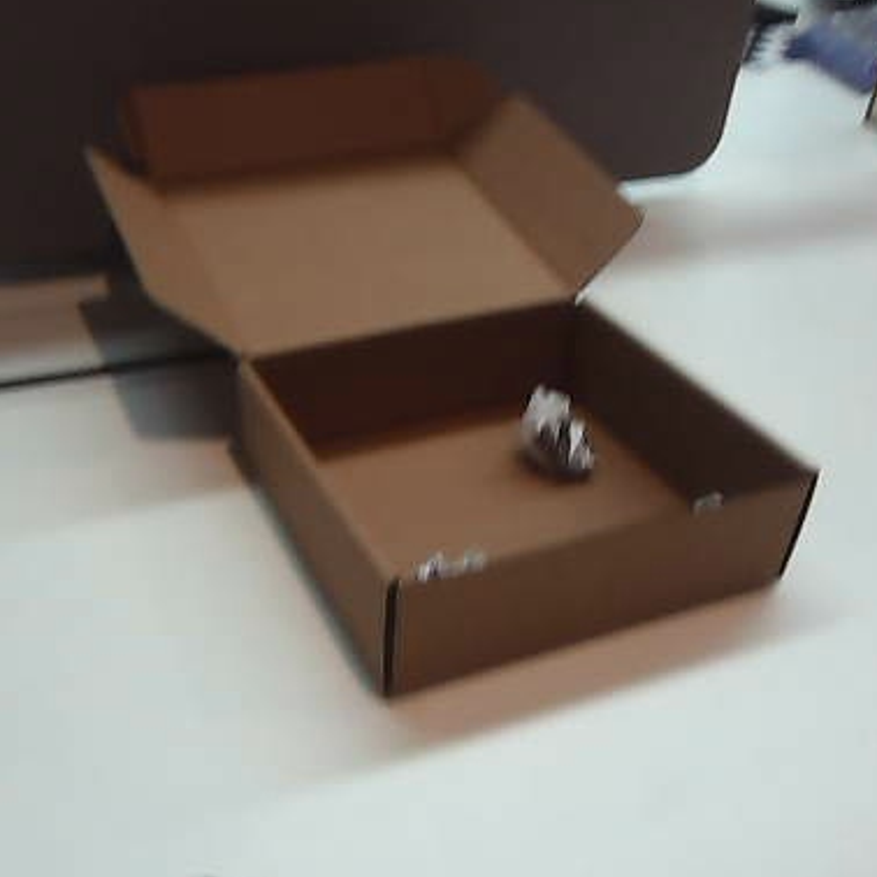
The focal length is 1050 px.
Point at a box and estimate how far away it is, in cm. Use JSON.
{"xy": [386, 228], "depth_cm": 62.7}
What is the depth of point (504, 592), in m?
0.42
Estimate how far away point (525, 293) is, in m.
0.59
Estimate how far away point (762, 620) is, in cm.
47.1
